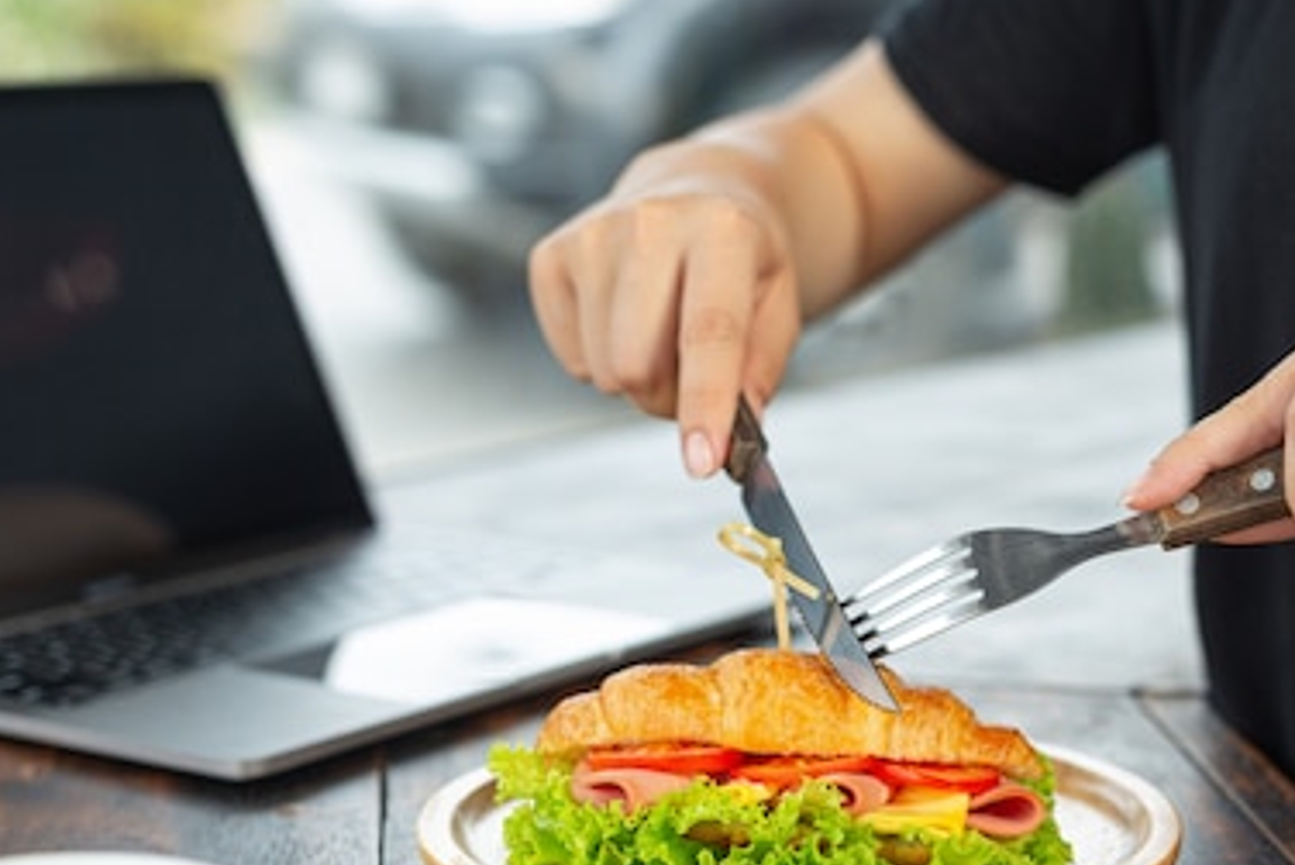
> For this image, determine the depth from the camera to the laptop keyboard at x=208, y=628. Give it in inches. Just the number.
60.6
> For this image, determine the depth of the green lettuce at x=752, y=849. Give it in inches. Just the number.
46.8
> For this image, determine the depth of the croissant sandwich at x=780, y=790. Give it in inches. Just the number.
48.2
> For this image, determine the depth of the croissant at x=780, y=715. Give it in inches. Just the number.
48.8
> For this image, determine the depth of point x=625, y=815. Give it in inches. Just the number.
47.7
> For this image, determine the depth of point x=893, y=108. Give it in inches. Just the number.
66.7
